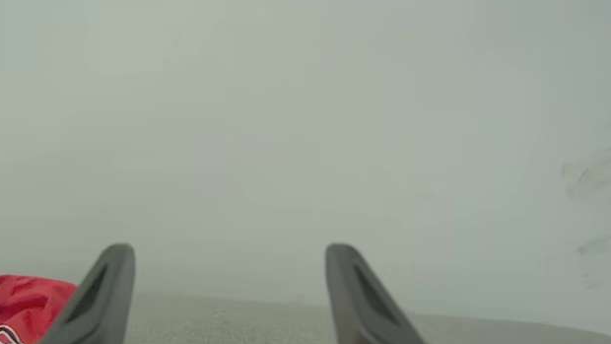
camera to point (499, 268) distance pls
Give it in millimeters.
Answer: 652mm
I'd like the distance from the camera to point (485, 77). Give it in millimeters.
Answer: 600mm
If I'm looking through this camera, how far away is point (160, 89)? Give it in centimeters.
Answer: 59cm
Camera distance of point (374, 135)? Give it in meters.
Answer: 0.61m
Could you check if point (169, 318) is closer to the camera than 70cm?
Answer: yes
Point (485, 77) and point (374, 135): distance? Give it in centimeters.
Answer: 14cm
